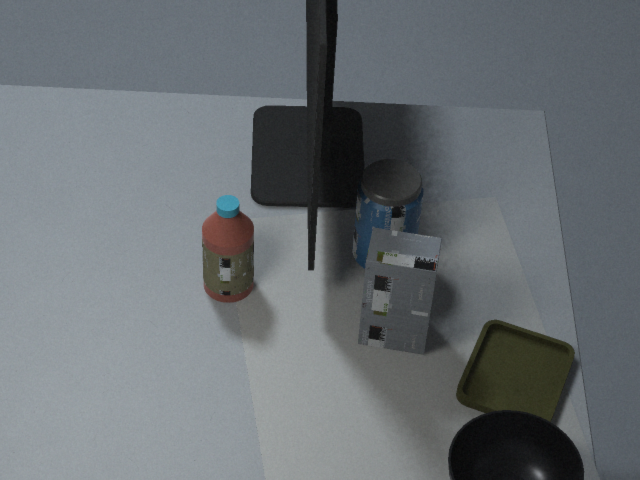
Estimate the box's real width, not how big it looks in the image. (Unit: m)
0.09 m
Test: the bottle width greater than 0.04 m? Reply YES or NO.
YES
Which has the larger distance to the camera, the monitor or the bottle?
the monitor
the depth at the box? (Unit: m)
1.69 m
